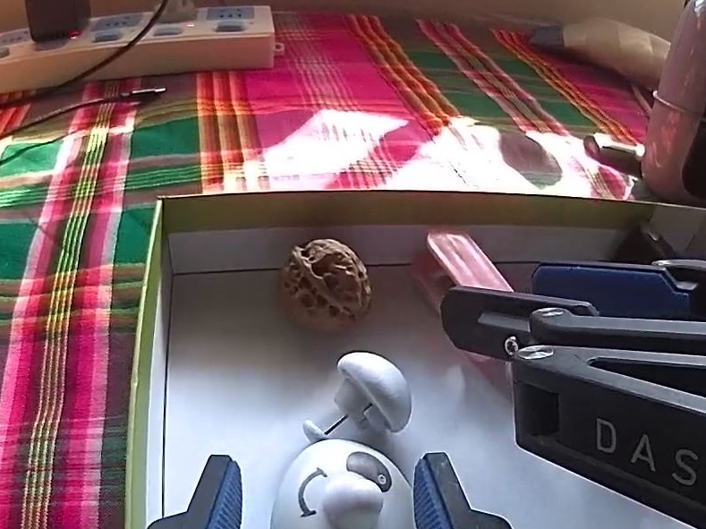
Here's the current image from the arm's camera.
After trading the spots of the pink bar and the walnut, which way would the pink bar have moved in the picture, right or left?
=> left
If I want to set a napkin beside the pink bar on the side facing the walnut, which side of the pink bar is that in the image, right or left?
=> left
